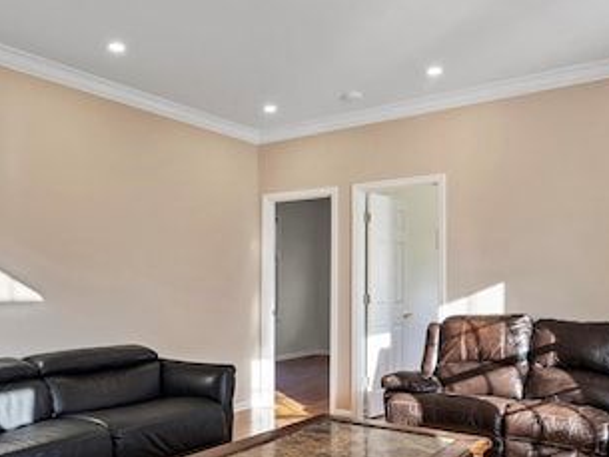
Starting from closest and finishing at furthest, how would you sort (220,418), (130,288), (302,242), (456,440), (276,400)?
(456,440) < (220,418) < (130,288) < (276,400) < (302,242)

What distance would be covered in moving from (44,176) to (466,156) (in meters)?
3.24

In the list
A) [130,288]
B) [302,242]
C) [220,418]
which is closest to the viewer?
[220,418]

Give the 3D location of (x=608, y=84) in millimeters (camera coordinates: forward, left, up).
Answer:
(4483, -2092, 975)

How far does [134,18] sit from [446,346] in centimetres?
313

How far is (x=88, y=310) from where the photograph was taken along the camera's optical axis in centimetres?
431

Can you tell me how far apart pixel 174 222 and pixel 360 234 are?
168 cm

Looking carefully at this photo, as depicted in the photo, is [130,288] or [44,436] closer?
[44,436]

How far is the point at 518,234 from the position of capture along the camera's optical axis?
4.71 m

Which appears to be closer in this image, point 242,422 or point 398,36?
point 398,36

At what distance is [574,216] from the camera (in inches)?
178

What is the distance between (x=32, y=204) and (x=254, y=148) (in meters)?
2.62

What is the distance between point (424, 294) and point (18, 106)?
420cm

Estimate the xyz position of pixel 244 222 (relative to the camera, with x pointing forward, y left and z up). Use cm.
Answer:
(592, 61, 4)

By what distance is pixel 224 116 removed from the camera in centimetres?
557

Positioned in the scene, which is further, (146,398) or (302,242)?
(302,242)

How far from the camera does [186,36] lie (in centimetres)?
385

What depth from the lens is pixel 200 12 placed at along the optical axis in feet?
11.6

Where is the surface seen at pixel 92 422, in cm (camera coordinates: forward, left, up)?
(331, 125, -114)

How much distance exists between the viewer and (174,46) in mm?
3990

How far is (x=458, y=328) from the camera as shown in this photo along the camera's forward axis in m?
4.57

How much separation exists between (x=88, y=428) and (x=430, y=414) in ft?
7.15

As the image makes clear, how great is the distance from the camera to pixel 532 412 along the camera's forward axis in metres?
3.64
